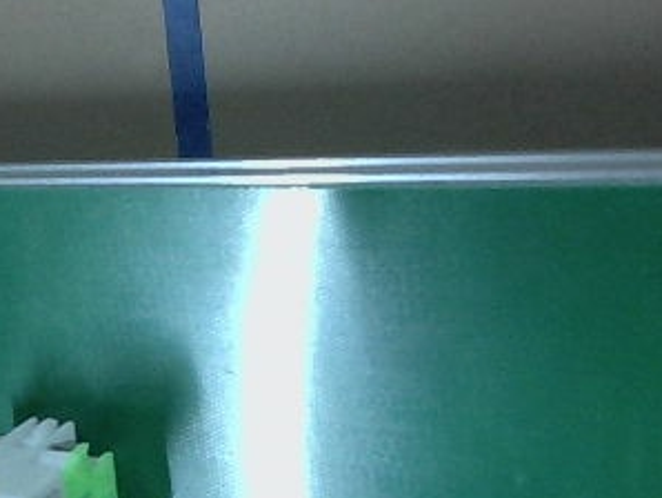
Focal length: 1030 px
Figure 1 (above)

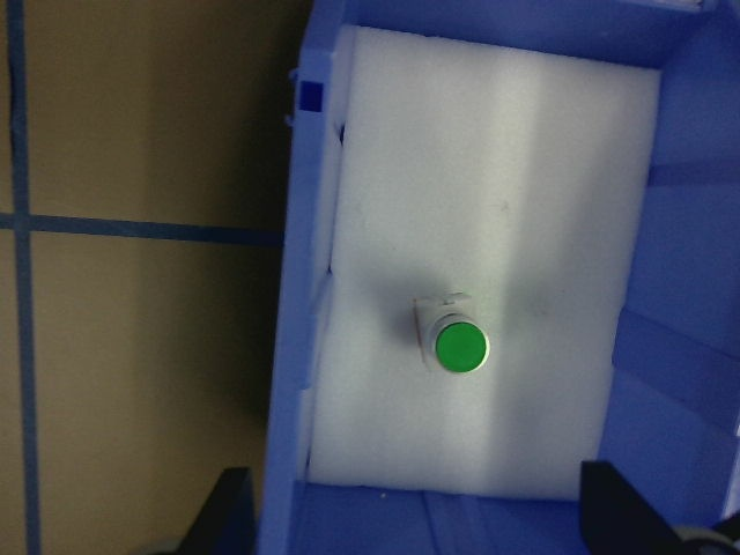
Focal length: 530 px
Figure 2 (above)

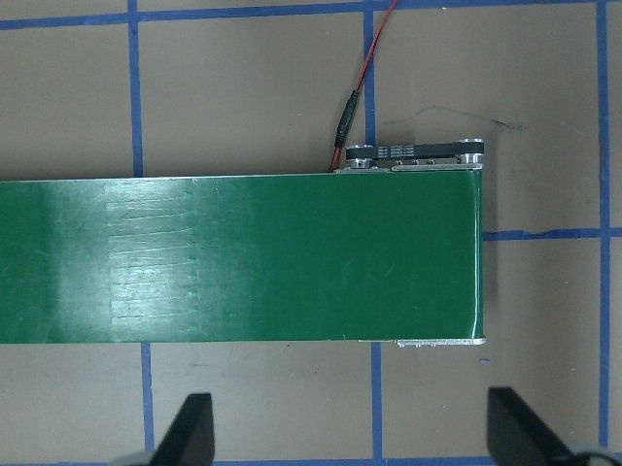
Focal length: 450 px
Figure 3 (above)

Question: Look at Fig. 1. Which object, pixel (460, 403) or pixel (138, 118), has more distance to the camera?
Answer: pixel (138, 118)

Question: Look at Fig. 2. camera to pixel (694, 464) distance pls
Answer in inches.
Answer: 11.5

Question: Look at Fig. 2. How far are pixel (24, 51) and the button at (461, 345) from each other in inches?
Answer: 12.5

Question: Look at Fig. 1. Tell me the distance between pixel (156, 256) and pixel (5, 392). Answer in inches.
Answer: 2.1

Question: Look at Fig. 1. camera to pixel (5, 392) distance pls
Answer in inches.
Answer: 8.9

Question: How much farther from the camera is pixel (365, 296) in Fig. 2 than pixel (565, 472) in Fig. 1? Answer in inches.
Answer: 6.3

